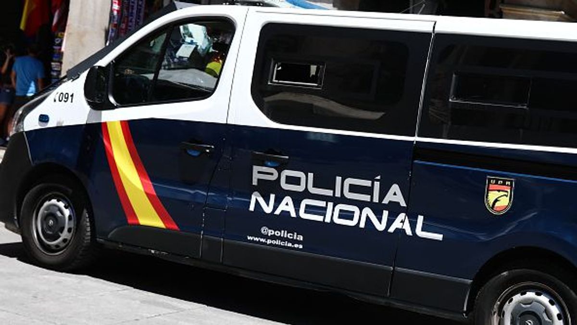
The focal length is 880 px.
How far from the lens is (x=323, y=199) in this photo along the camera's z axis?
19.9ft

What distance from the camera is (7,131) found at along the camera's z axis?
48.3 feet

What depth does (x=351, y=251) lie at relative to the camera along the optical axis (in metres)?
5.98

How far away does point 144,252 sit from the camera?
22.4 feet

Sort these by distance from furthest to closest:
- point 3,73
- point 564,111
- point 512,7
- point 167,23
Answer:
point 3,73 → point 512,7 → point 167,23 → point 564,111

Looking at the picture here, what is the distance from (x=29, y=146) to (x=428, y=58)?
3485mm

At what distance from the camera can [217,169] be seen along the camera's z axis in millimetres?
6473

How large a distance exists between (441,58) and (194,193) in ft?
6.84

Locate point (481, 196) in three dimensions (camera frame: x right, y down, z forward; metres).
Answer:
(1.24, 0.22, 5.61)

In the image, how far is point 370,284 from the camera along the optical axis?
19.5ft

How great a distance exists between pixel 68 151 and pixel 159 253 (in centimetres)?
118

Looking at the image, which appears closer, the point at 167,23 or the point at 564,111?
the point at 564,111

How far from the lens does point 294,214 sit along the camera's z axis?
20.2 ft

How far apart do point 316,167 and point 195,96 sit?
3.94 ft

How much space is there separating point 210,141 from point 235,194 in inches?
17.8

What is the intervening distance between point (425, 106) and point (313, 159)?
0.86 meters

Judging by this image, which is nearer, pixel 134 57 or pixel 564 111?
pixel 564 111

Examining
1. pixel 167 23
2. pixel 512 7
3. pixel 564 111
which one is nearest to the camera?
pixel 564 111

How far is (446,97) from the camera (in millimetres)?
5762

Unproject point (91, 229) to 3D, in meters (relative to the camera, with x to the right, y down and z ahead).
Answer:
(-1.59, 0.54, 7.09)

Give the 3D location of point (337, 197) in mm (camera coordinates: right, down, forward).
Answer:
(338, 241, 6016)

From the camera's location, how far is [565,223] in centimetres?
539

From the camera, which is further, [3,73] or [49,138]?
[3,73]
